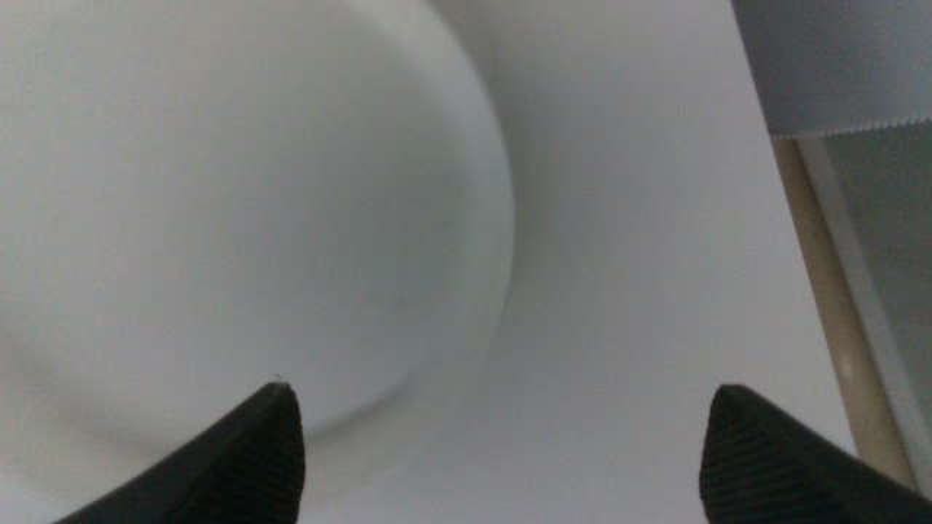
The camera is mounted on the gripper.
Report the white bowl at pixel (x=249, y=219)'s offset above or below the gripper's aim line in the gripper's frame. Give it in centimeters.
Answer:
up: 1.2 cm
Would you say the white bowl at pixel (x=249, y=219) is left or right of the gripper?
a: left
b: right
Answer:
a
How far forward is the white bowl at pixel (x=249, y=219), measured from the fingertips along where the gripper points?
a: 10.5 cm
b: 21.9 cm
Answer:
a
